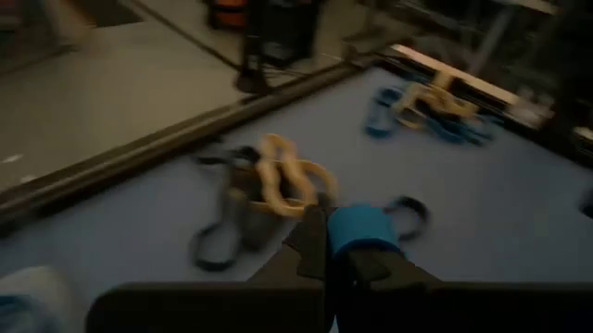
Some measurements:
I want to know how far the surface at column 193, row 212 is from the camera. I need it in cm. 33.1 cm
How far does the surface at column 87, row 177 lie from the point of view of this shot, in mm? 323 mm
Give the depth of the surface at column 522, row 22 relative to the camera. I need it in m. 2.306 m
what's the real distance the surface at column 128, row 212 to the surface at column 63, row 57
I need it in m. 2.428 m
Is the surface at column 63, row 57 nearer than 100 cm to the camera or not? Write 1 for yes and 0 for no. 0
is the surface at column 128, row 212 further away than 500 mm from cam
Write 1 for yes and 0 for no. 0
